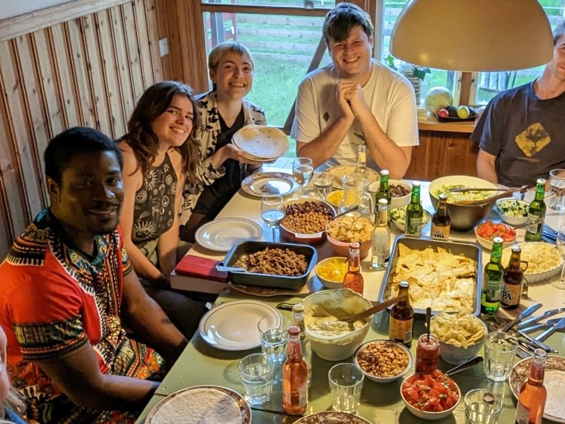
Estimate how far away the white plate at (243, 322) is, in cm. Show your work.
Edges: (203, 316), (278, 316)
Physical size ≈ 23.5 cm
Size in pixels = 278 - 203 = 75 px
Focal length ≈ 620 px
Depth = focal length · physical size / size in pixels = 620 · 23.5 / 75 = 194.3 cm
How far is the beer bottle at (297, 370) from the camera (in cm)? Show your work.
Edges: (295, 326), (295, 415)
Physical size ≈ 22.5 cm
Size in pixels = 415 - 326 = 89 px
Depth = focal length · physical size / size in pixels = 620 · 22.5 / 89 = 156.7 cm
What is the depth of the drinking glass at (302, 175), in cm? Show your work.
Edges: (311, 159), (302, 193)
Physical size ≈ 16.0 cm
Size in pixels = √((311 - 302)² + (193 - 159)²) = 35 px
Depth = focal length · physical size / size in pixels = 620 · 16.0 / 35 = 283.4 cm
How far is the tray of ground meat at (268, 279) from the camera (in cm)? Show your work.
Edges: (224, 259), (314, 267)
Physical size ≈ 31.1 cm
Size in pixels = √((314 - 224)² + (267 - 259)²) = 90 px
Depth = focal length · physical size / size in pixels = 620 · 31.1 / 90 = 214.2 cm
